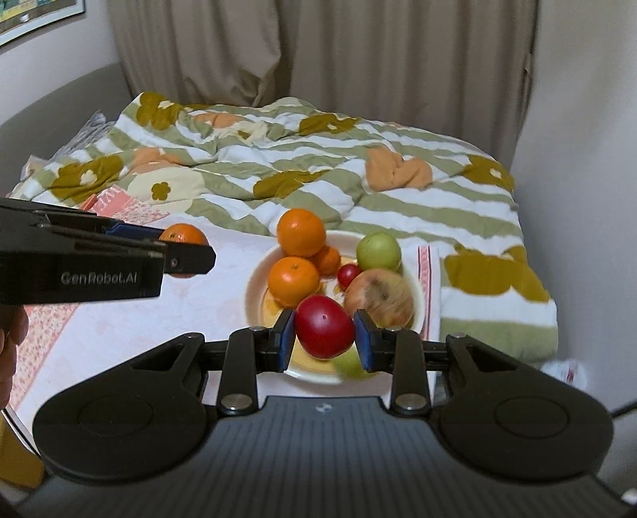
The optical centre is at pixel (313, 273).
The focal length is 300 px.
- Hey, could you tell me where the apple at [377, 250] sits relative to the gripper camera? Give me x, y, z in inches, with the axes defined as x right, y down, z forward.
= 2.4, 0.2, 12.8
